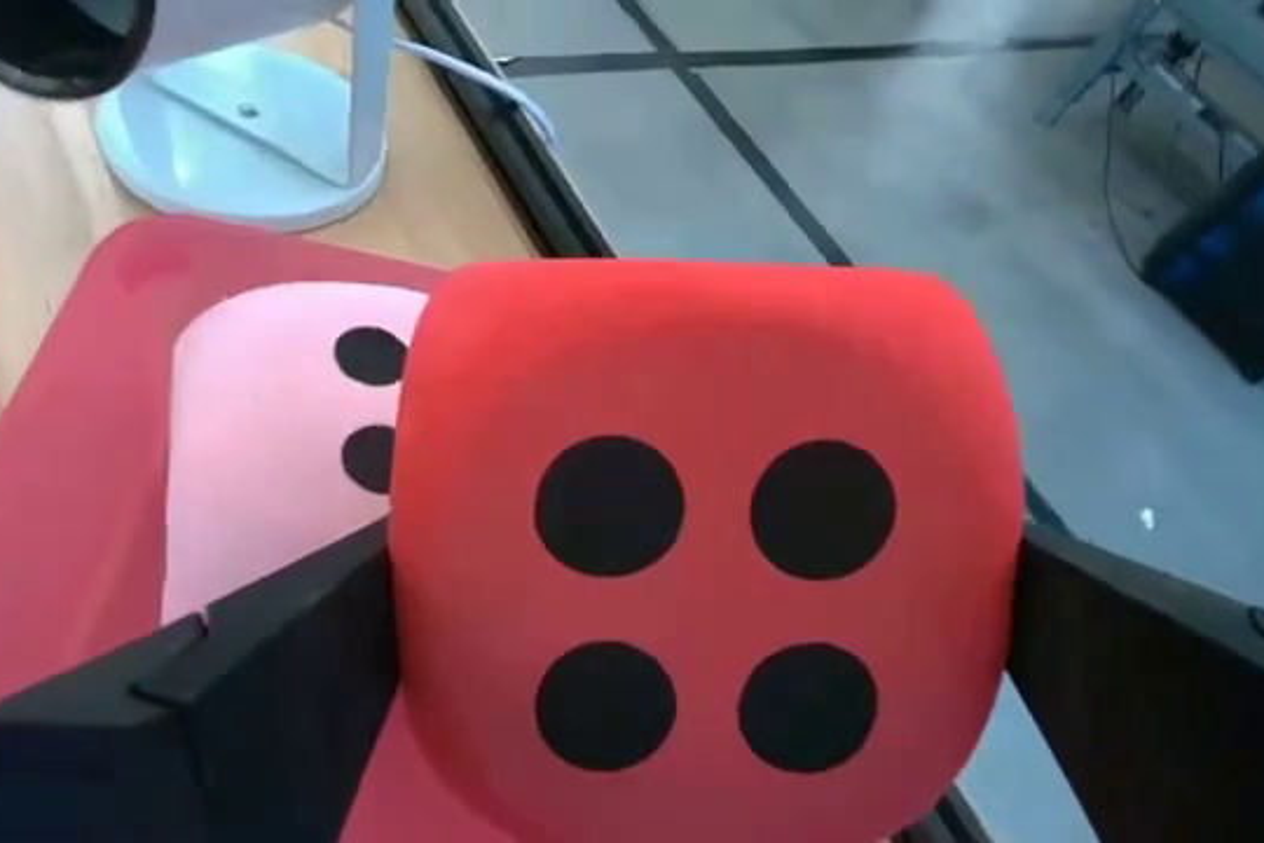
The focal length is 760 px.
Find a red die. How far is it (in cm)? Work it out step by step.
Pixel: (710, 490)
Edge pixels: (392, 552), (1014, 552)
Size in pixels = 1014 - 392 = 622 px
Real size ≈ 7.7 cm
Depth = focal length * real size / size in pixels = 760 * 7.7 / 622 = 9.4 cm
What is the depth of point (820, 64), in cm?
234.2
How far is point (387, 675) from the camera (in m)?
0.094
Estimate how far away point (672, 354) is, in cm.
9.3
